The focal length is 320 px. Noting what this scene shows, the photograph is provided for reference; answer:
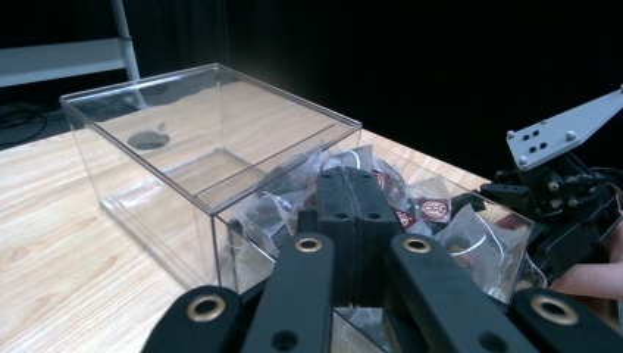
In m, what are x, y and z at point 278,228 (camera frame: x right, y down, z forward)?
(-0.018, 0.027, 0.169)

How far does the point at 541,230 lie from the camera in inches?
9.77

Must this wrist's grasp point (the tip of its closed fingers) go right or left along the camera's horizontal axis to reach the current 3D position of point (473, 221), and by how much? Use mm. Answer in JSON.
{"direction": "right", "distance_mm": 86}

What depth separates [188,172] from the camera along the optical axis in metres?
0.365

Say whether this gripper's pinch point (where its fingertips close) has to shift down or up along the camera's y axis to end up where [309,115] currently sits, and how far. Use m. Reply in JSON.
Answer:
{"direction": "up", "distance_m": 0.064}

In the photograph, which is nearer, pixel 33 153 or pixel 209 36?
pixel 33 153

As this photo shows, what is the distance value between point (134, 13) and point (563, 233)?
210.9 centimetres

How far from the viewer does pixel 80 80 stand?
1751mm

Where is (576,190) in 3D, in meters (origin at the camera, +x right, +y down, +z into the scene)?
(0.192, 0.010, 0.229)

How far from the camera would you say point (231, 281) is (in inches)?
7.95

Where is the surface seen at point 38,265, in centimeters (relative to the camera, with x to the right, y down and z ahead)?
(-21.7, 7.1, 25.2)

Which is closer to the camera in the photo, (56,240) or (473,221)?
(473,221)

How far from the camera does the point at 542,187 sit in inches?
9.61

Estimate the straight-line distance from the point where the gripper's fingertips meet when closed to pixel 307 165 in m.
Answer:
0.104

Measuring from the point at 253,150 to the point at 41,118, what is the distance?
5.798ft

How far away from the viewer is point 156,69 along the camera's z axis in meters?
1.976

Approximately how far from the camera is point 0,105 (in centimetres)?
159.7

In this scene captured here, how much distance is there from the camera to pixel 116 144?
0.211 metres

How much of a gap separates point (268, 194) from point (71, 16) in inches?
73.41

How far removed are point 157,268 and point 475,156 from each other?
0.798m

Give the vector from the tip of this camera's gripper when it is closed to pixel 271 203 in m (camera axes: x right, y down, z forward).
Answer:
(-0.033, 0.008, 0.069)

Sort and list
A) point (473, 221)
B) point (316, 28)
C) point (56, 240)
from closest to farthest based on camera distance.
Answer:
point (473, 221) → point (56, 240) → point (316, 28)

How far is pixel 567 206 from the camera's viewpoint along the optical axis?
0.789ft

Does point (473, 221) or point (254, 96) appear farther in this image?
point (254, 96)

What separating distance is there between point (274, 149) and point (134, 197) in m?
0.150

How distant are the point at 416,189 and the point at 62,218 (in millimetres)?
316

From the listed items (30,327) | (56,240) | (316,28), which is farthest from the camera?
(316,28)
